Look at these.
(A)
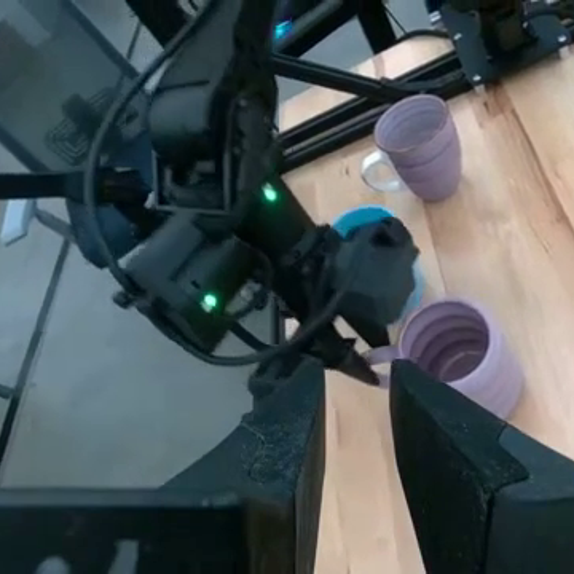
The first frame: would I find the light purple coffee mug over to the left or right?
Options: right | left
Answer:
right
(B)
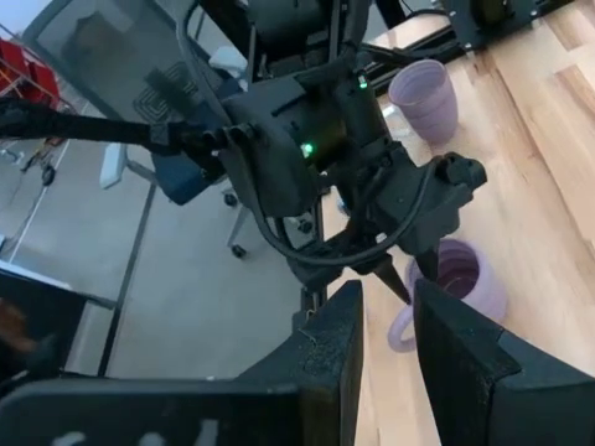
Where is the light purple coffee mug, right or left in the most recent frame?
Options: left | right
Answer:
right
